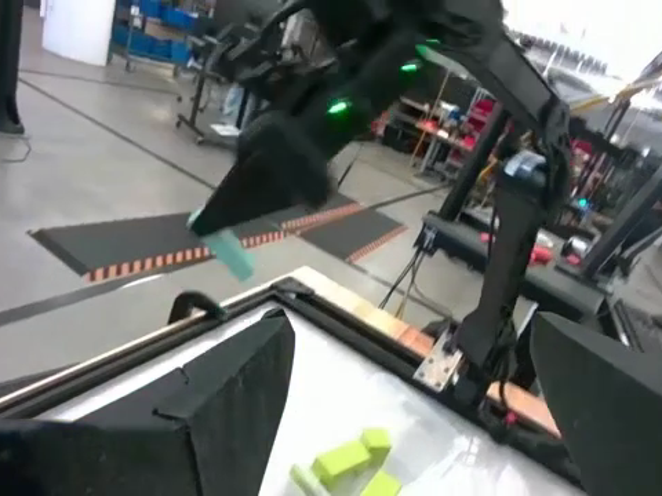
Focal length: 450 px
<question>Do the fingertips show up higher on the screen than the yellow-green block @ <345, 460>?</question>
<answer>Yes.</answer>
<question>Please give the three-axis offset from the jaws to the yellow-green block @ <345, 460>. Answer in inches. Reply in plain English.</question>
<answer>Head 1.7 inches left, 12.9 inches down and 11.2 inches forward.</answer>
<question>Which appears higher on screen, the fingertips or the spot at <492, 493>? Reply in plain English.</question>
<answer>In the picture, the fingertips appear higher than the spot at <492, 493>.</answer>
